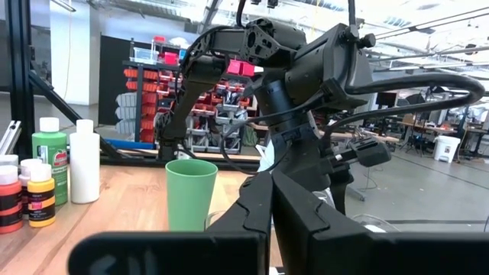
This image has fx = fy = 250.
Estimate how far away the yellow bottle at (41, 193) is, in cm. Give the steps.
Physical size ≈ 10.1 cm
Edges: (41, 164), (41, 226)
Size in the image = 226 - 164 = 62 px
Depth = focal length × physical size / size in the image = 250 × 10.1 / 62 = 40.7 cm
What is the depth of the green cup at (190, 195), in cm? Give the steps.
Physical size ≈ 7.0 cm
Edges: (167, 195), (212, 195)
Size in the image = 212 - 167 = 45 px
Depth = focal length × physical size / size in the image = 250 × 7.0 / 45 = 38.9 cm
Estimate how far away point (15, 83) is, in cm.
60.2
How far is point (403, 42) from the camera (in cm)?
473.7
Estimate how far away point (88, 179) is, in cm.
48.2
